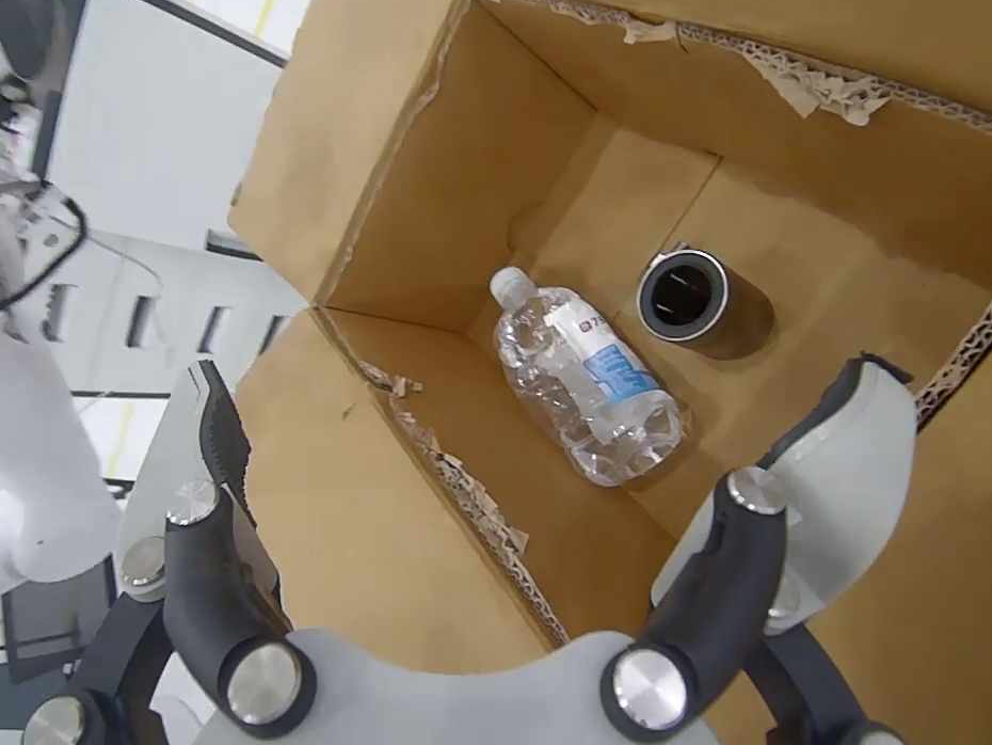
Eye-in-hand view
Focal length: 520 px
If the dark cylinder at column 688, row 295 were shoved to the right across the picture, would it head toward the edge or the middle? the edge
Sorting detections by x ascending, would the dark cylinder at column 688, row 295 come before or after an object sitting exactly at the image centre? after
